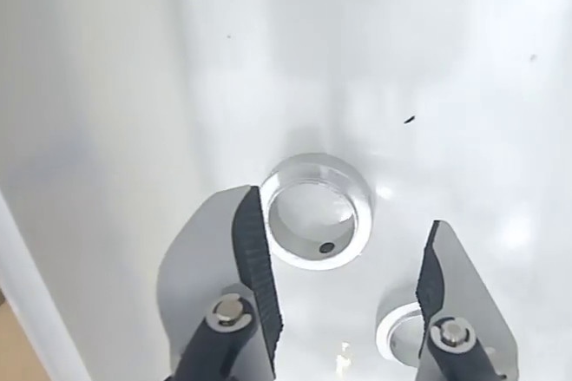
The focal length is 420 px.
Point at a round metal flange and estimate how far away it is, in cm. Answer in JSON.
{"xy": [314, 197], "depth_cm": 17.7}
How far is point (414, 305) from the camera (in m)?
0.191
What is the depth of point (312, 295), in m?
0.206
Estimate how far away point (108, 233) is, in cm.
19.2
